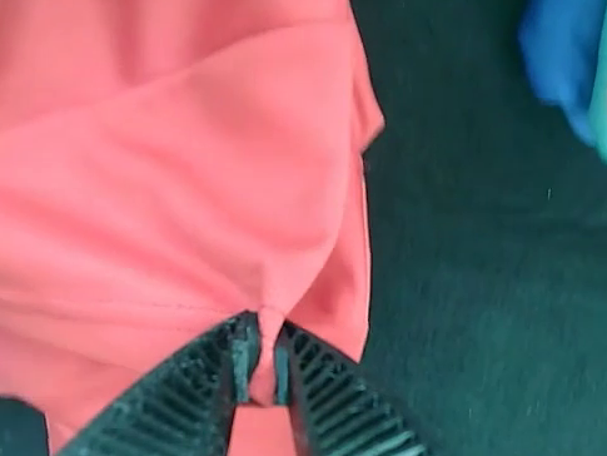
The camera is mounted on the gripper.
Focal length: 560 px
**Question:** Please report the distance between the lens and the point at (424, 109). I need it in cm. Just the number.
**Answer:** 20.5

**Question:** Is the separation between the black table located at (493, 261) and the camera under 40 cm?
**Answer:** yes

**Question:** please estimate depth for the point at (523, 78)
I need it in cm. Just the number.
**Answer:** 20.2

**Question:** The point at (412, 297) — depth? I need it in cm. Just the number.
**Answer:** 22.1

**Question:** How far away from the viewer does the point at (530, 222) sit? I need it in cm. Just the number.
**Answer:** 21.4

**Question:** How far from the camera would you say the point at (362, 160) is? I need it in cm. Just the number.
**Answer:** 20.4

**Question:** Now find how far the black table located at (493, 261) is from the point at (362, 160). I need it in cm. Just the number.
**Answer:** 6.5

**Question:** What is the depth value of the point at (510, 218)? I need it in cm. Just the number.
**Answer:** 21.4

